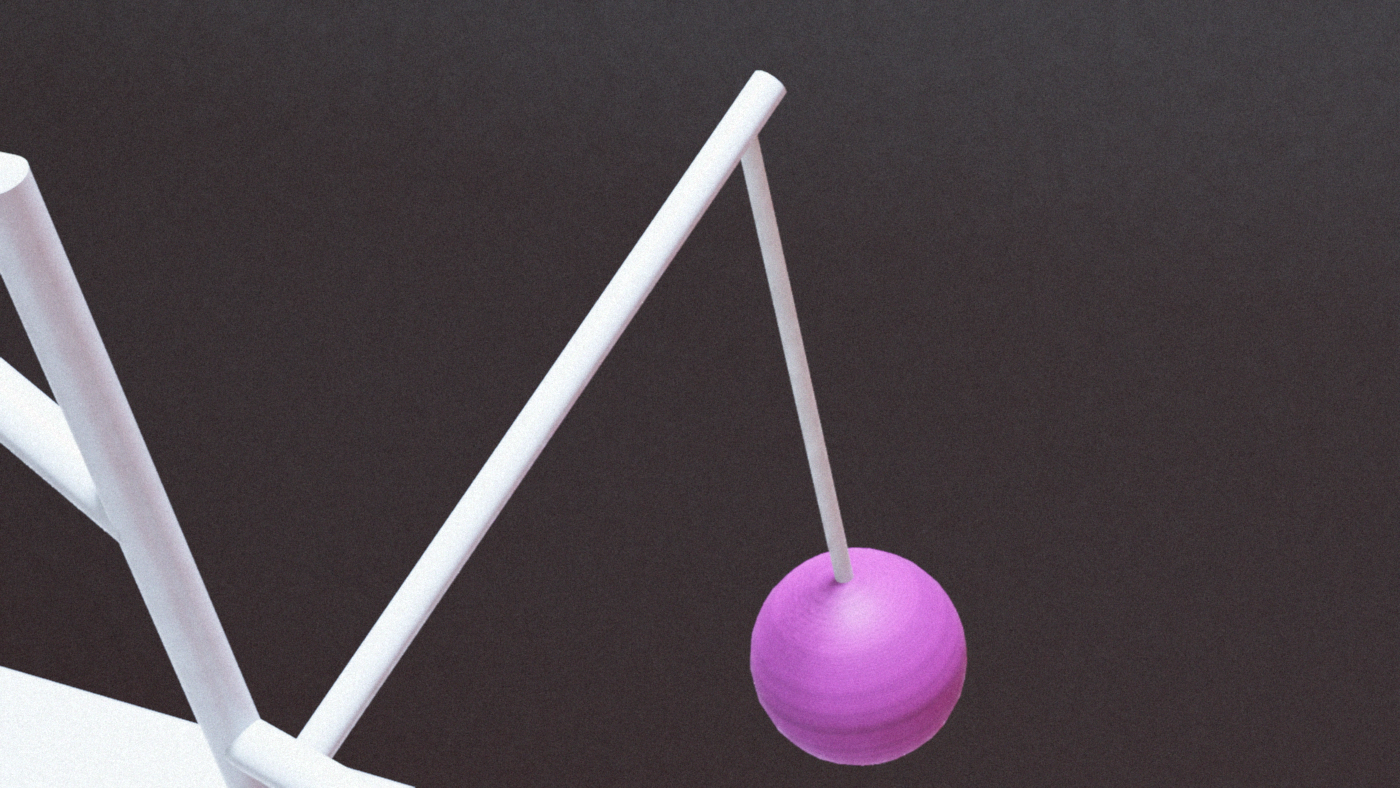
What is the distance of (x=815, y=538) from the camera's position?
1.146 m

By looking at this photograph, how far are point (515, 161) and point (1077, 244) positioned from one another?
0.722 feet

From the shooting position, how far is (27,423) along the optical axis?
0.436 metres

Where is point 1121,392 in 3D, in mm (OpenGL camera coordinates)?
(143, 1, -1013)

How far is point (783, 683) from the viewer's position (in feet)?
1.893

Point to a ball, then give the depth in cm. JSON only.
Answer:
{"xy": [858, 658], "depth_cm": 57.0}

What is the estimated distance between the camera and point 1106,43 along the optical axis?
0.914m

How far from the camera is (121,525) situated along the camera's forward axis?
42.8 centimetres

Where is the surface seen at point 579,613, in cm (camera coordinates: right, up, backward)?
(-5.1, -9.2, -125.6)

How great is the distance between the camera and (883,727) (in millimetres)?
574

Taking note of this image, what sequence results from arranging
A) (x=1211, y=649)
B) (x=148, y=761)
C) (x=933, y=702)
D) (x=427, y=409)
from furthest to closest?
(x=427, y=409) > (x=1211, y=649) > (x=148, y=761) > (x=933, y=702)

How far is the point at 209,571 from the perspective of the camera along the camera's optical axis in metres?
1.376

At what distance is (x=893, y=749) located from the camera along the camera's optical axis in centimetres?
58.0

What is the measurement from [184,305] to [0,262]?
33.60 inches

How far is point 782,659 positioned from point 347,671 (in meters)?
0.122

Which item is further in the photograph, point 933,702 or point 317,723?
point 933,702

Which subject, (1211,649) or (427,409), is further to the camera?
(427,409)
